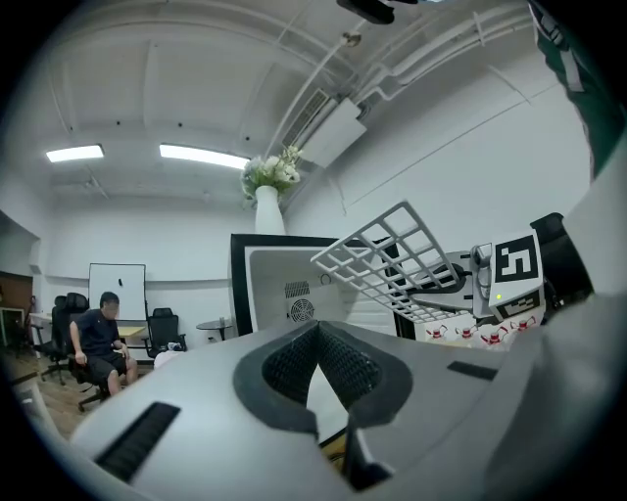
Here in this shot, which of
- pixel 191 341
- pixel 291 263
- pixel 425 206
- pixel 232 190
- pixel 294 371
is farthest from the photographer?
pixel 232 190

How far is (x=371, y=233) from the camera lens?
5.811 feet

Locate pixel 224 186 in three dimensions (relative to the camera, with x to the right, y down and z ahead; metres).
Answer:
(-1.762, -1.228, 2.519)

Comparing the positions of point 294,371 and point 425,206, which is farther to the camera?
point 425,206

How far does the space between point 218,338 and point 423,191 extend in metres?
3.710

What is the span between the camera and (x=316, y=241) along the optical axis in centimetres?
31.3

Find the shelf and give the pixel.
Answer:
(392,259)

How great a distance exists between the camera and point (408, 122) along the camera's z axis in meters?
1.304

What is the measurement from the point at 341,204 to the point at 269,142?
1.575 metres

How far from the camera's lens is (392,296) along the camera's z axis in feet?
0.771

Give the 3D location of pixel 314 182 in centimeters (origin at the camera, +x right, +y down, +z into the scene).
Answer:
(0.4, -126.4, 266.9)

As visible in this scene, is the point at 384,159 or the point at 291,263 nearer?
the point at 291,263

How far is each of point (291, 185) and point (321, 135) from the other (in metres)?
1.598

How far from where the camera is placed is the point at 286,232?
3456 mm

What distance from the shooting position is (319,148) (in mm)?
1774

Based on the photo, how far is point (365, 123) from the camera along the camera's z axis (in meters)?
1.749

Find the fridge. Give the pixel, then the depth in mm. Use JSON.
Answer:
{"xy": [274, 284], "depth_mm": 439}

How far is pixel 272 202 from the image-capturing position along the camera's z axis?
0.460 metres

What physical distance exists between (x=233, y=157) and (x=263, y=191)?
1.717 m
